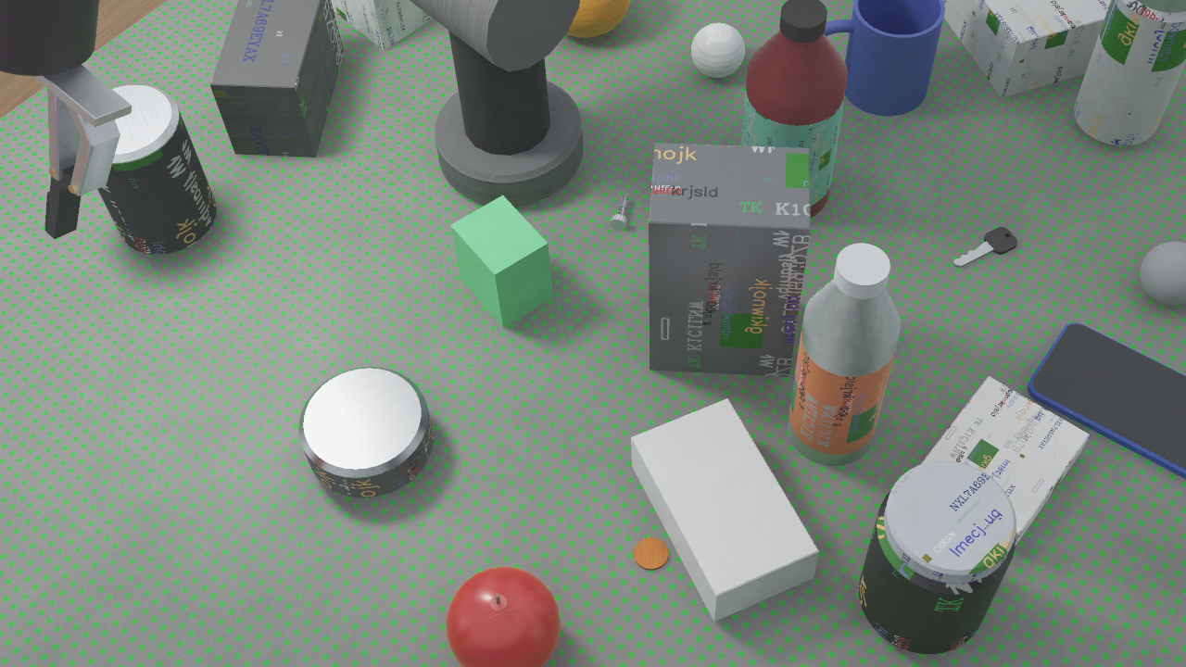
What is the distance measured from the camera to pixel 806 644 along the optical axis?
846mm

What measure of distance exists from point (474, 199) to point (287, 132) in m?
0.15

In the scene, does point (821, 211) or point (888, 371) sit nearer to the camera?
point (888, 371)

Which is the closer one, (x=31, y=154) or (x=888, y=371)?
(x=888, y=371)

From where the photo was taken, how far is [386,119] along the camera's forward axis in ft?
3.64

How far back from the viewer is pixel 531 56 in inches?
37.22

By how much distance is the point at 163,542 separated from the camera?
902mm

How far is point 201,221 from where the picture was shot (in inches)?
40.61

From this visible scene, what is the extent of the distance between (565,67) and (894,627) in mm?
540

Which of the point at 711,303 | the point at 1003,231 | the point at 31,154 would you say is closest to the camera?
the point at 711,303

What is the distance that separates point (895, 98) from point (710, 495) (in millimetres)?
388

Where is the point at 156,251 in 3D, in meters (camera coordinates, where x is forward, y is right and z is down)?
(1.030, -0.323, -0.061)

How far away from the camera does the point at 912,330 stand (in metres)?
0.97

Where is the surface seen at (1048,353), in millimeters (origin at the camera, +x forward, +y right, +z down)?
(950, 311, 14)

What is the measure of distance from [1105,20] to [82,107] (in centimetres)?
70.6

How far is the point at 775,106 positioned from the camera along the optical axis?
938 mm

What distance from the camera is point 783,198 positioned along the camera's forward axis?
2.747 ft
